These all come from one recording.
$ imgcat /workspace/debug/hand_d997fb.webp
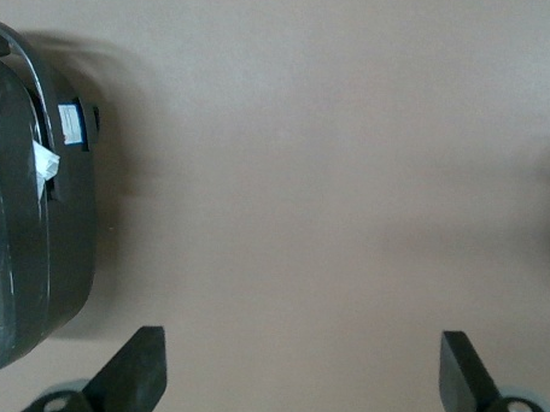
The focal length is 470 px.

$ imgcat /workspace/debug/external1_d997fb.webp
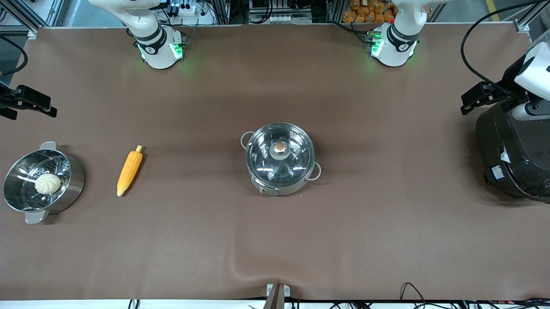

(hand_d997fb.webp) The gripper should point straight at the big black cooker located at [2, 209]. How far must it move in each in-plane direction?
12.2 inches to the left / 0.3 inches up
